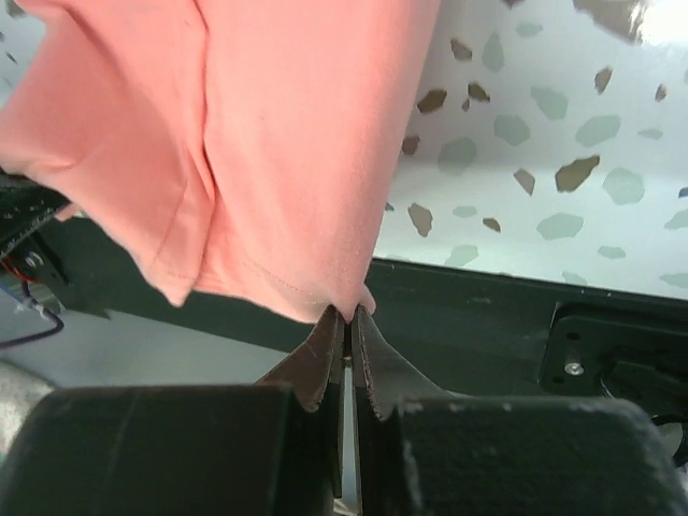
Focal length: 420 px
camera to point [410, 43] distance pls The depth is 15.8 cm.
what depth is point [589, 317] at Somewhere near 21.3 cm.
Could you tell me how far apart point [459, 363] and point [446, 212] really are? My estimate is 11.6 cm.
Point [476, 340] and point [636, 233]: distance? Roughly 10.9 cm.
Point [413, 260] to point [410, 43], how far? My estimate is 11.7 cm.
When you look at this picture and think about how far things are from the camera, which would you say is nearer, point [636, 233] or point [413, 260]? It looks like point [636, 233] is nearer.
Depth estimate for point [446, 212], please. Estimated at 21.3 cm.
